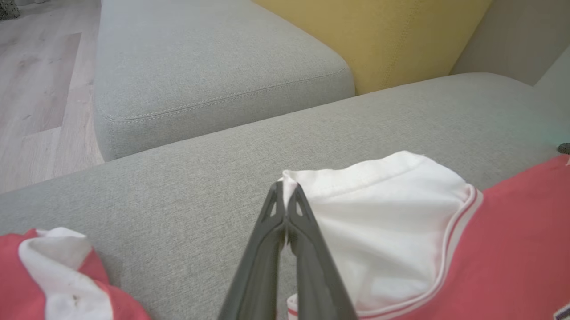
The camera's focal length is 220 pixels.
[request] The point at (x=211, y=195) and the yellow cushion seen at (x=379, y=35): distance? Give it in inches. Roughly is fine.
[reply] 20in
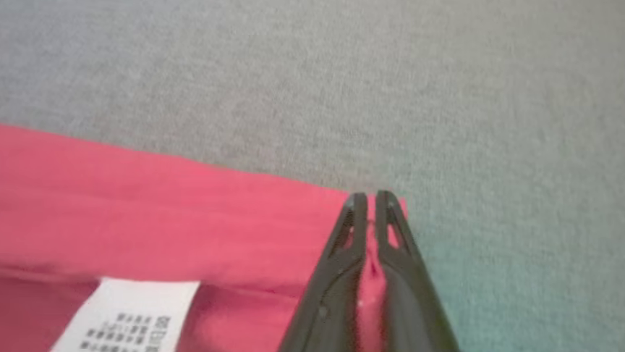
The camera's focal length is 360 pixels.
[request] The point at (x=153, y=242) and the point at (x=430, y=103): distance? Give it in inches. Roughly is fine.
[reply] 6in
